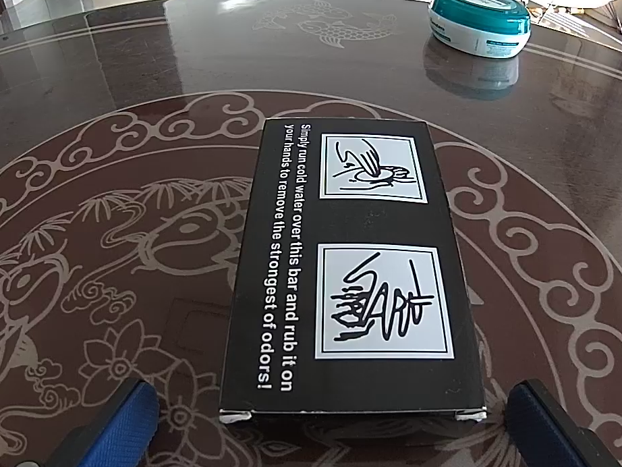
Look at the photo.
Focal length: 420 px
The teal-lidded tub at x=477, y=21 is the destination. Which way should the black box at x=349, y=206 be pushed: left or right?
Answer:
right
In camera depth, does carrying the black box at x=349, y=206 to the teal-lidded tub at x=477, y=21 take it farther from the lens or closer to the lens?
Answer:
farther
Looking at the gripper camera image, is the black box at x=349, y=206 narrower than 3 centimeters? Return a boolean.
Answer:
false
